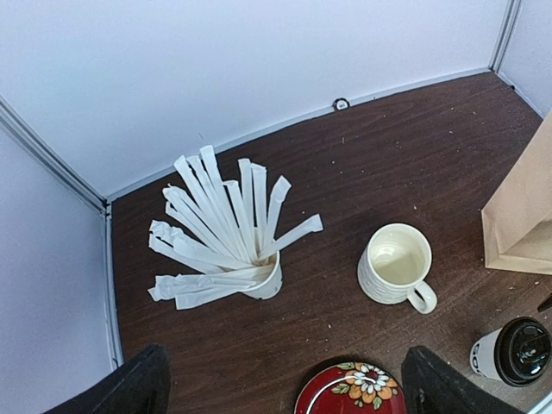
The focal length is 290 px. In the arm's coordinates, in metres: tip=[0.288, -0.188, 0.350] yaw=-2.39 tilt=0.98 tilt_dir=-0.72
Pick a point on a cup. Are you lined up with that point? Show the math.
Cup: at (395, 259)
Spot straight below the gripper: (320, 371)
Gap right in the picture ≈ 0.125 m
Gap up in the picture ≈ 0.161 m
Picture right, in the arm's axes = (cos(yaw), sin(yaw)) = (cos(-2.39), sin(-2.39)) = (-0.731, -0.683)
Picture up, in the arm's axes = (-sin(yaw), cos(yaw)) = (0.683, -0.731)
Move = gap right × picture right + gap up × picture up = 0.125 × (-0.731, -0.683) + 0.161 × (0.683, -0.731) = (0.019, -0.203) m
Target = tip + move = (0.288, -0.188) + (0.019, -0.203) = (0.307, -0.391) m
Distance to move = √(0.019² + (-0.203)²) = 0.204 m
Lined up (within 0.02 m)? 0.204 ≥ 0.02, so no
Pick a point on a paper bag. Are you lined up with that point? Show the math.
Paper bag: at (516, 215)
Spot straight below the gripper: (320, 371)
Gap right in the picture ≈ 0.298 m
Gap up in the picture ≈ 0.166 m
Picture right, in the arm's axes = (cos(yaw), sin(yaw)) = (cos(-2.39), sin(-2.39)) = (-0.731, -0.683)
Picture up, in the arm's axes = (-sin(yaw), cos(yaw)) = (0.683, -0.731)
Move = gap right × picture right + gap up × picture up = 0.298 × (-0.731, -0.683) + 0.166 × (0.683, -0.731) = (-0.104, -0.325) m
Target = tip + move = (0.288, -0.188) + (-0.104, -0.325) = (0.184, -0.513) m
Distance to move = √((-0.104)² + (-0.325)²) = 0.341 m
Lined up (within 0.02 m)? 0.341 ≥ 0.02, so no
